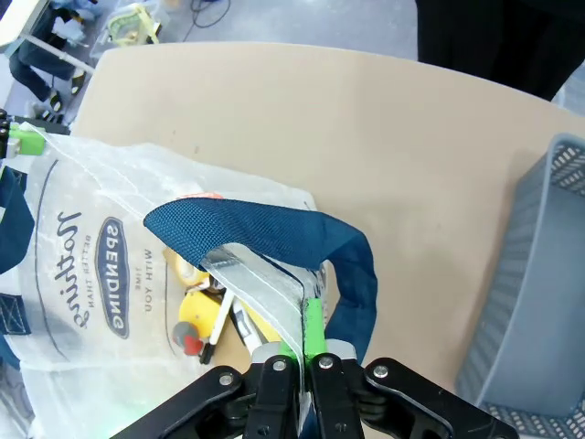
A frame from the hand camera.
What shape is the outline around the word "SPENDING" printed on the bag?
An elongated oval

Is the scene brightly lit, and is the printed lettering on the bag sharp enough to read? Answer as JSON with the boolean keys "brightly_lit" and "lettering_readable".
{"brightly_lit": true, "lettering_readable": true}

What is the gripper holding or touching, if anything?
The gripper is holding the edge of the white bag near its navy strap.

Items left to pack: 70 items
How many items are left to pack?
There are 70 items left to pack.

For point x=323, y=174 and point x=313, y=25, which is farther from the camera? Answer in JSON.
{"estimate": "point x=313, y=25"}

